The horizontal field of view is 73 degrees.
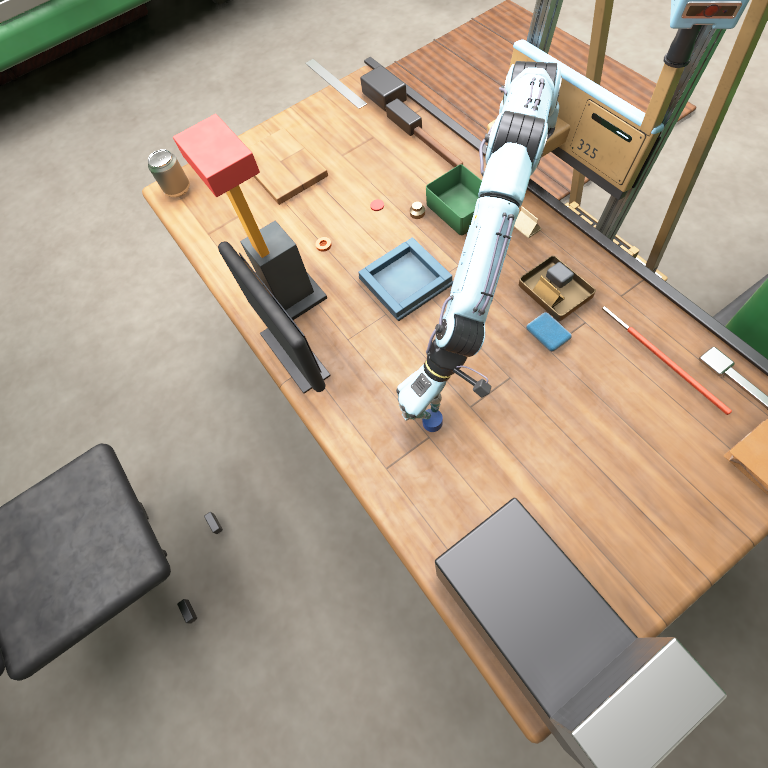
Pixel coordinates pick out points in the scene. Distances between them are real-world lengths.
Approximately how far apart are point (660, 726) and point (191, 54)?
4.162 metres

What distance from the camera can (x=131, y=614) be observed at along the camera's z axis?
6.182 ft

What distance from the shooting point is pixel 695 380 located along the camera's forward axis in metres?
1.145

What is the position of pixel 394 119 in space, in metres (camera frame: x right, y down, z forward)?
(0.033, -0.834, 1.626)

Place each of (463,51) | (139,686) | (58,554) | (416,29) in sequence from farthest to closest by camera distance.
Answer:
1. (416,29)
2. (463,51)
3. (139,686)
4. (58,554)

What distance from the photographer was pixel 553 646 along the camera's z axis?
0.784 m

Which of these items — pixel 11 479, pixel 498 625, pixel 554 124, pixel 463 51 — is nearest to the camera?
pixel 498 625

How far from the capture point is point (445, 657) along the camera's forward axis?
5.628ft

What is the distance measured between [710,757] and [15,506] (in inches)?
86.60

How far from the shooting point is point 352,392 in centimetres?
123.6

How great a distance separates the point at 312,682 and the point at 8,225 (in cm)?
289.0

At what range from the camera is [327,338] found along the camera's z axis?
1312 millimetres

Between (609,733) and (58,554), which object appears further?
(58,554)

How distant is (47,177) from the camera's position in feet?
9.945

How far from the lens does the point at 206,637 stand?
1.822m

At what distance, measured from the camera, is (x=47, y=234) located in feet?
9.244

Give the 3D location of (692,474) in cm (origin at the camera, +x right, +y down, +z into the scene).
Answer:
(63.9, 18.7, 106.8)

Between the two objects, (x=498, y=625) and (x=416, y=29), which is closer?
(x=498, y=625)

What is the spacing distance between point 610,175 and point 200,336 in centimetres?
182.4

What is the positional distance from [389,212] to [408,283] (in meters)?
0.270

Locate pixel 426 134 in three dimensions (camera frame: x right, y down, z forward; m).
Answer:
(0.130, -0.762, 1.575)

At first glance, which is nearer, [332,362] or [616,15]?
[332,362]

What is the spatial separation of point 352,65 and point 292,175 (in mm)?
2122
